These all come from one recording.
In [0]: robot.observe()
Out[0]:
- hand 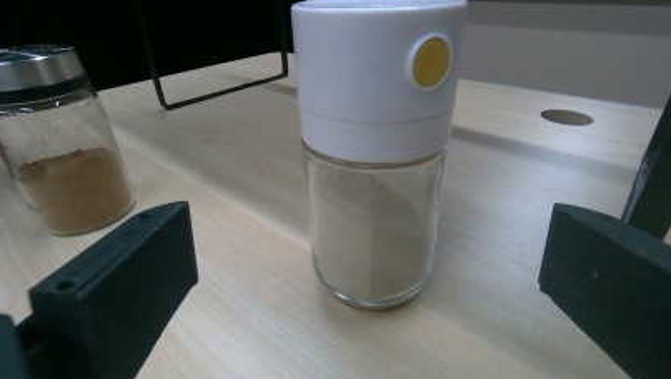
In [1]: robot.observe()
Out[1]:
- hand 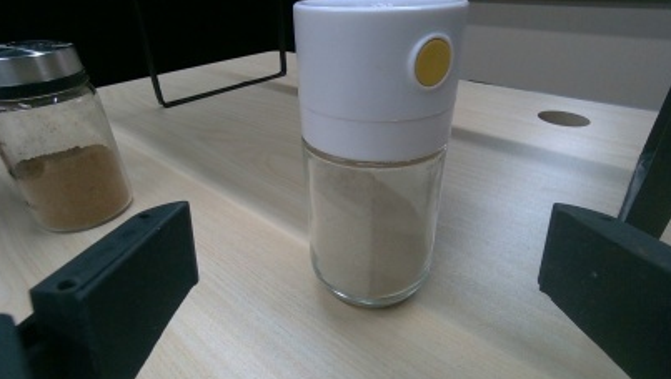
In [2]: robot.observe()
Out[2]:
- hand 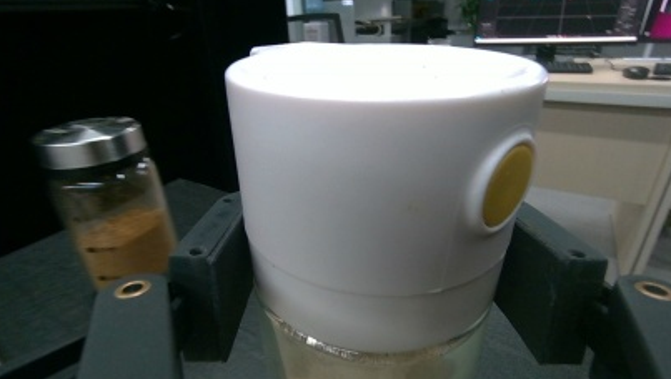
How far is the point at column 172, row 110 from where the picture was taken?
131.0 cm

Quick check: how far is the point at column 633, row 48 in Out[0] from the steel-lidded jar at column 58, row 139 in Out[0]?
156.7 cm

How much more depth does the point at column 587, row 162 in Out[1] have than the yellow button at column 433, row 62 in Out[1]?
19.8 cm

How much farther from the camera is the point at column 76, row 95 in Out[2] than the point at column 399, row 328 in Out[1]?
90.1 cm

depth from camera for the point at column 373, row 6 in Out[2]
395.8 cm

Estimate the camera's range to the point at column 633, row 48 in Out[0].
118.9 cm

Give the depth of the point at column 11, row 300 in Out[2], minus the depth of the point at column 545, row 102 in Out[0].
9.5 cm

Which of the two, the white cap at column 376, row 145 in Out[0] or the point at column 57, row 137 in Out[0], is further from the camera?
The point at column 57, row 137 in Out[0]

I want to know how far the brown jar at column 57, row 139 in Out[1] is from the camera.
22.1 cm

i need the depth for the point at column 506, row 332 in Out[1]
17.7 cm

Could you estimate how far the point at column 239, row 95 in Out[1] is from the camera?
50.1 cm

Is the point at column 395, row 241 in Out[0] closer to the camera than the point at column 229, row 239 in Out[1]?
Yes

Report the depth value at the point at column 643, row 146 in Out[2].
114.9 cm

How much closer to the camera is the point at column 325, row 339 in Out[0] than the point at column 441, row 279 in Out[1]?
3.0 cm

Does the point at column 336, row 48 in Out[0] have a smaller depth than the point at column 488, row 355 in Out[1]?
Yes

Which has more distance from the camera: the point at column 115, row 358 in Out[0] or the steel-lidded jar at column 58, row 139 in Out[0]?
The steel-lidded jar at column 58, row 139 in Out[0]

